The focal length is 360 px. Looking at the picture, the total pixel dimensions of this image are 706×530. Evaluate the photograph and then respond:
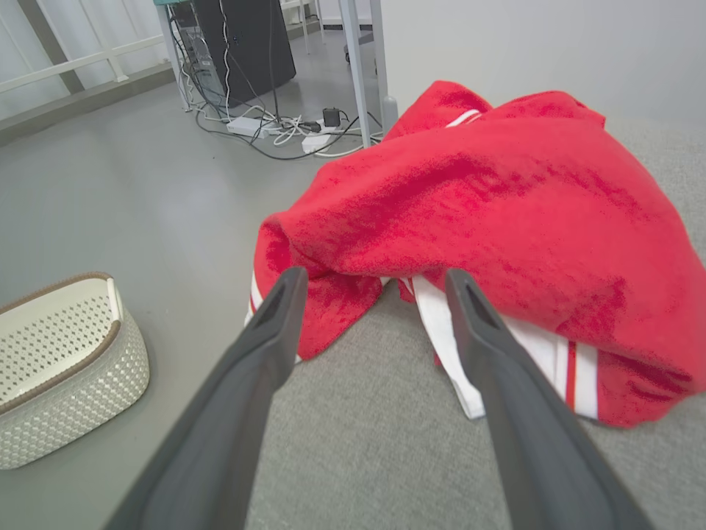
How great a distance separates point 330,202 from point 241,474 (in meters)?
0.153

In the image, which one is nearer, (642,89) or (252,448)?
(252,448)

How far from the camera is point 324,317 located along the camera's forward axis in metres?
0.223

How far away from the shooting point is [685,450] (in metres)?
0.132

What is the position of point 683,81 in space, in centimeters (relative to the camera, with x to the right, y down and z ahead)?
(54.2, -30.2, 52.2)

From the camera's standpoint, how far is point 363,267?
0.205 metres

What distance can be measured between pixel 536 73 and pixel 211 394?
80.8 cm

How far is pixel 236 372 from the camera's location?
0.074 m

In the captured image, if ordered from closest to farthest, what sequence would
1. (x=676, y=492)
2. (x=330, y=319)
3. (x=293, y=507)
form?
(x=676, y=492) < (x=293, y=507) < (x=330, y=319)

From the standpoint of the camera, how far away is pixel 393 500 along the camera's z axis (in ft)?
0.525

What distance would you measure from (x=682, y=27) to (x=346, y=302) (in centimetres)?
69.0

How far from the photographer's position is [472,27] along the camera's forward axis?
0.683 metres

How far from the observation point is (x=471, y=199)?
18.3cm

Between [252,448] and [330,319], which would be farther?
[330,319]

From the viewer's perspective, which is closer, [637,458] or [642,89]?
[637,458]

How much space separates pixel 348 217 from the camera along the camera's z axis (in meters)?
0.198

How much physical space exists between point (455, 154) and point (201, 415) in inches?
6.32

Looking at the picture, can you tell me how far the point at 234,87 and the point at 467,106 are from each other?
1494 millimetres

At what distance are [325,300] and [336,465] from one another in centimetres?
8.9

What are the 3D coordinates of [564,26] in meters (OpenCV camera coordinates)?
(0.369, -0.420, 0.581)

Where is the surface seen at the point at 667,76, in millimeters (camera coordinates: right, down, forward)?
(521, -314, 531)

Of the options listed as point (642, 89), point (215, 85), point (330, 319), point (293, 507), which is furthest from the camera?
point (215, 85)

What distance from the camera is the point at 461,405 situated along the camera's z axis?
6.81 inches
